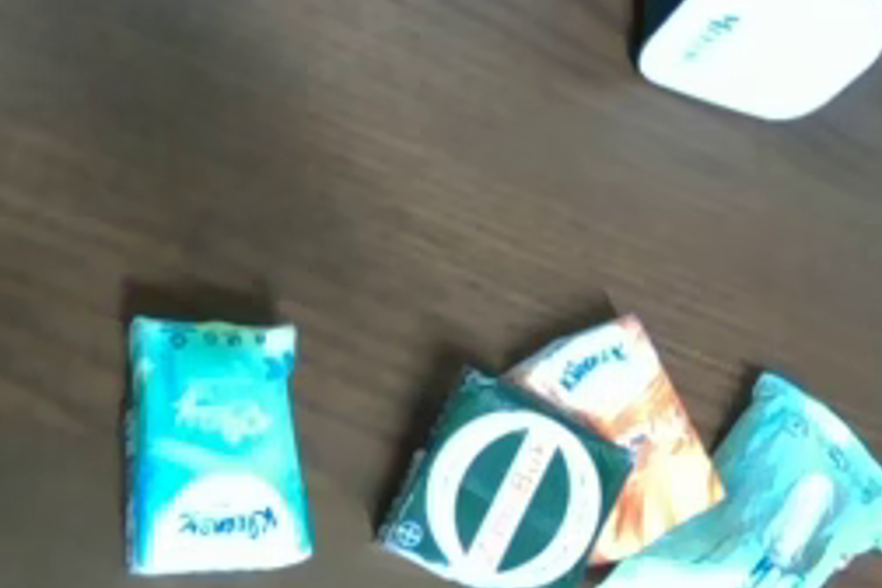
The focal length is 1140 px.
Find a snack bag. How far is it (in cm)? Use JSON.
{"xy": [218, 498], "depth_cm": 32.9}
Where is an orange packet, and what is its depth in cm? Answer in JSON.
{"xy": [600, 376], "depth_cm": 38.9}
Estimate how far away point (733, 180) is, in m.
0.470
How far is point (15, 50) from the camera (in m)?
0.373
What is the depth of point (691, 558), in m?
0.382
